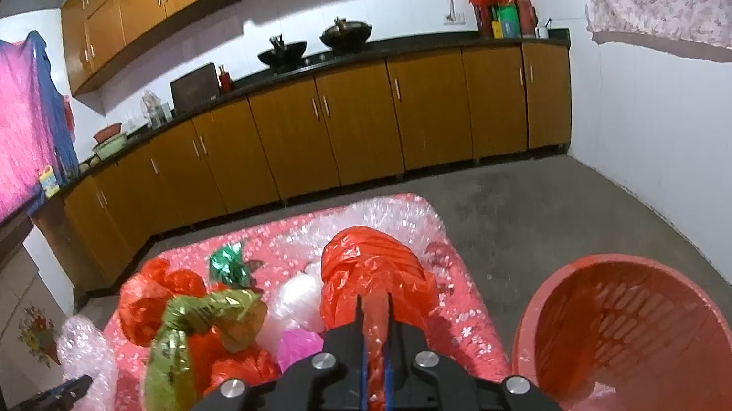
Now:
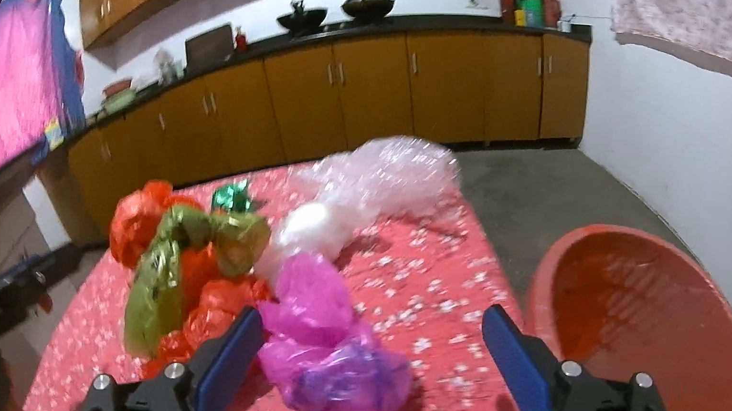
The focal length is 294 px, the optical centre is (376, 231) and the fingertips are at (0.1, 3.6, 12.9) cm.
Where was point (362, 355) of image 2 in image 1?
out of view
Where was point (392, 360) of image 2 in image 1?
out of view
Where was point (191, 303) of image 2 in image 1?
[203, 382]
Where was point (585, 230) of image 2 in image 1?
[572, 266]
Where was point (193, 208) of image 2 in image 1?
[192, 295]
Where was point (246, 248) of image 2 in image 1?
[246, 325]
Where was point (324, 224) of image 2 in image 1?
[316, 295]
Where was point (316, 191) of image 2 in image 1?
[307, 256]
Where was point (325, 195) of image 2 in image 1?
[314, 267]
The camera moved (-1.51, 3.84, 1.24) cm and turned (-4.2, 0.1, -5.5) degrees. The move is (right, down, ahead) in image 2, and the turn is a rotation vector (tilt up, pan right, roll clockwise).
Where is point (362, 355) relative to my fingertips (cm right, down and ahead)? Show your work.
In image 1: out of view, so can't triangulate
Depth ≈ 13.8 cm
Right of the camera ≈ -0.7 cm
Down from the camera ≈ 6.2 cm
Offset = (right, down, depth) − fingertips = (-0.7, 6.2, 13.8) − (0.1, 3.6, 12.9) = (-0.8, 2.6, 0.9) cm
Between the fingers? no
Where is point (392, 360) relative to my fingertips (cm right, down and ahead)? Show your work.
In image 1: out of view, so can't triangulate
Depth ≈ 14.1 cm
Right of the camera ≈ 0.8 cm
Down from the camera ≈ 6.7 cm
Offset = (right, down, depth) − fingertips = (0.8, 6.7, 14.1) − (0.1, 3.6, 12.9) = (0.7, 3.1, 1.2) cm
Between the fingers? no
